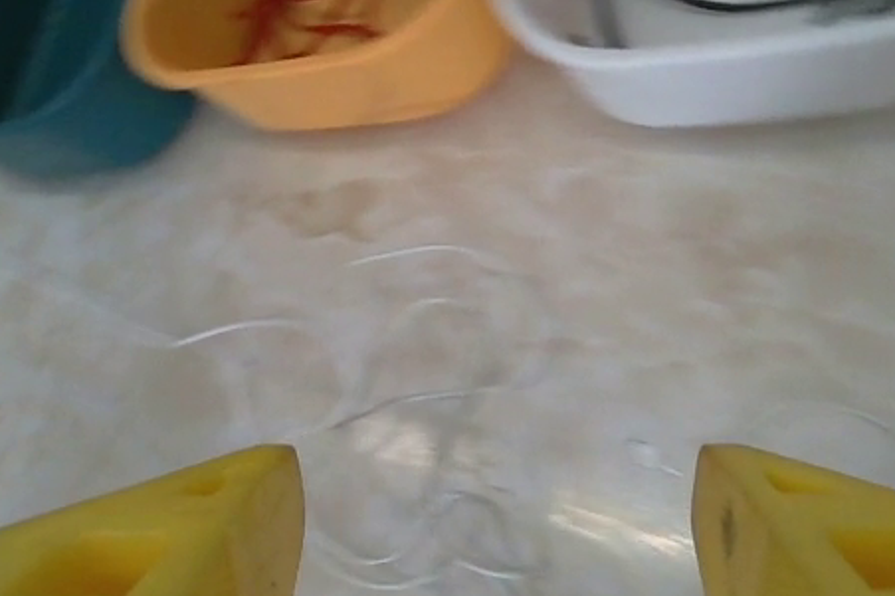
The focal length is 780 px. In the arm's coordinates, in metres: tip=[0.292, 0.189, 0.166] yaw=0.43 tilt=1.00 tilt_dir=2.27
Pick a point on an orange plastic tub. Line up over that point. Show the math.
Orange plastic tub: pixel (335, 74)
Going straight down, the gripper lands at: (709, 552)
Error right in the image ≈ -0.097 m
Error up in the image ≈ 0.152 m
Image right, in the arm's axes = (cos(yaw), sin(yaw)) = (cos(0.43), sin(0.43)) = (0.909, 0.417)
Image up, in the arm's axes = (-sin(yaw), cos(yaw)) = (-0.417, 0.909)
Move = error right · image right + error up · image up = -0.097 · (0.909, 0.417) + 0.152 · (-0.417, 0.909) = (-0.152, 0.098) m
New position = tip + move = (0.292, 0.189) + (-0.152, 0.098) = (0.140, 0.287) m
Length of the move = √((-0.152)² + 0.098²) = 0.181 m
Lined up before the move (within 0.02 m)? 0.181 ≥ 0.02, so no
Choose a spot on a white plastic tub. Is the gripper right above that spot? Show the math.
White plastic tub: pixel (791, 74)
Going straight down, the gripper lands at: (709, 552)
Error right in the image ≈ 0.047 m
Error up in the image ≈ 0.118 m
Image right, in the arm's axes = (cos(yaw), sin(yaw)) = (cos(0.43), sin(0.43)) = (0.909, 0.417)
Image up, in the arm's axes = (-sin(yaw), cos(yaw)) = (-0.417, 0.909)
Move = error right · image right + error up · image up = 0.047 · (0.909, 0.417) + 0.118 · (-0.417, 0.909) = (-0.006, 0.127) m
New position = tip + move = (0.292, 0.189) + (-0.006, 0.127) = (0.286, 0.316) m
Length of the move = √((-0.006)² + 0.127²) = 0.127 m
Lined up (within 0.02 m)? 0.127 ≥ 0.02, so no
